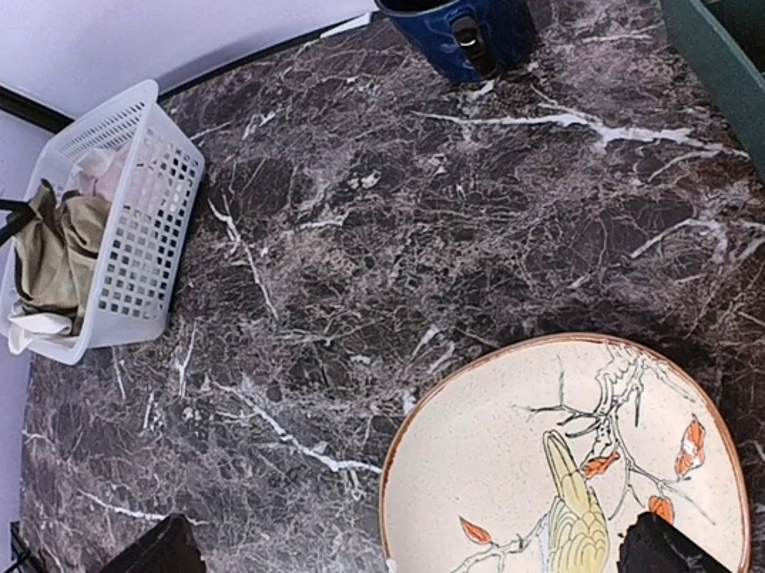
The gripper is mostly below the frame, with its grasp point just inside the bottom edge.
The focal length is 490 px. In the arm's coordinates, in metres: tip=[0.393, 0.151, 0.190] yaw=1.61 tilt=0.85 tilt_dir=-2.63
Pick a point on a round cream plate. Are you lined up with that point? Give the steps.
Round cream plate: at (524, 465)
Going straight down, the gripper lands at: (558, 502)
Error right in the image ≈ -0.018 m
Error up in the image ≈ 0.020 m
Image right, in the arm's axes = (cos(yaw), sin(yaw)) = (cos(1.61), sin(1.61)) = (-0.039, 0.999)
Image up, in the arm's axes = (-sin(yaw), cos(yaw)) = (-0.999, -0.039)
Move = error right * image right + error up * image up = -0.018 * (-0.039, 0.999) + 0.020 * (-0.999, -0.039) = (-0.019, -0.019) m
New position = tip + move = (0.393, 0.151) + (-0.019, -0.019) = (0.374, 0.132) m
Distance to move = sqrt((-0.019)^2 + (-0.019)^2) = 0.027 m
Lined up (within 0.02 m)? 0.027 >= 0.02, so no
